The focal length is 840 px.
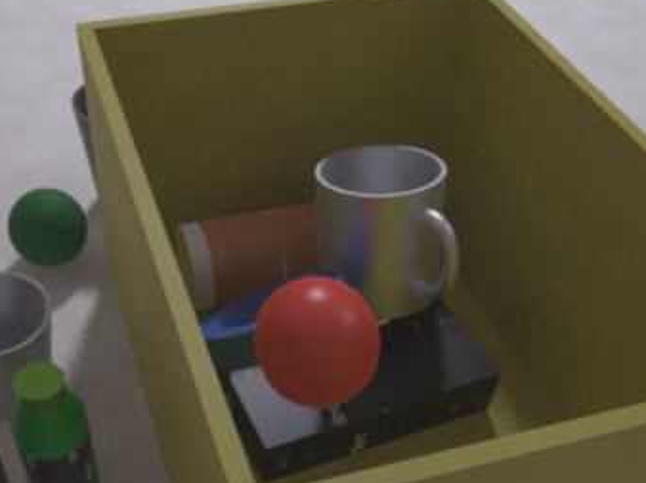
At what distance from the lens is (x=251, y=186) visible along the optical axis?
710 mm

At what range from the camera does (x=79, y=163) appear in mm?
831

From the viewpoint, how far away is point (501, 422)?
2.050 ft

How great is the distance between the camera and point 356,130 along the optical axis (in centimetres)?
71.4

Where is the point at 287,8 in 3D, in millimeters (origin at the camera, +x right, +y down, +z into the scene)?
(-27, -161, 622)

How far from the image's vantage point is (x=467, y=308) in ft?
2.347

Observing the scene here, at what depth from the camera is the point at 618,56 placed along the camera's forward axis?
1.068 m

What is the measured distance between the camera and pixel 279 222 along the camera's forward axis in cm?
67.1

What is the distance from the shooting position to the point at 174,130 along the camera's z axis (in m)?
0.650

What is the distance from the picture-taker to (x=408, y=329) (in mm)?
633
